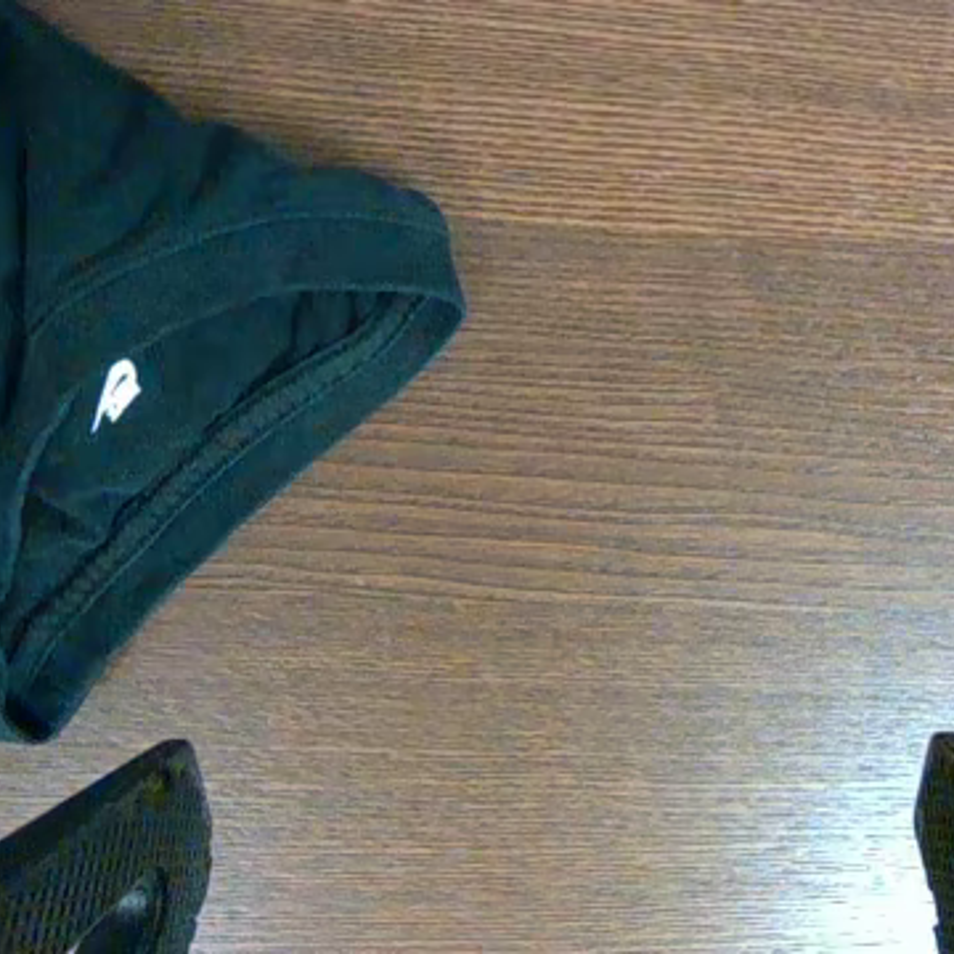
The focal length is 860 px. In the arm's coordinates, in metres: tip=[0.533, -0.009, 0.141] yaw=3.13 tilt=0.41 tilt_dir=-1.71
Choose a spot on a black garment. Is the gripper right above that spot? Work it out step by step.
Black garment: pixel (75, 314)
Where the gripper would land: (536, 572)
Gap right in the picture ≈ -0.108 m
Gap up in the picture ≈ 0.066 m
Picture right, in the arm's axes = (cos(yaw), sin(yaw)) = (cos(3.13), sin(3.13)) = (-1.000, 0.012)
Picture up, in the arm's axes = (-sin(yaw), cos(yaw)) = (-0.012, -1.000)
Move = gap right * picture right + gap up * picture up = -0.108 * (-1.000, 0.012) + 0.066 * (-0.012, -1.000) = (0.107, -0.067) m
New position = tip + move = (0.533, -0.009) + (0.107, -0.067) = (0.640, -0.076) m
Distance to move = sqrt(0.107^2 + (-0.067)^2) = 0.126 m
Lined up (within 0.02 m)? 0.126 >= 0.02, so no
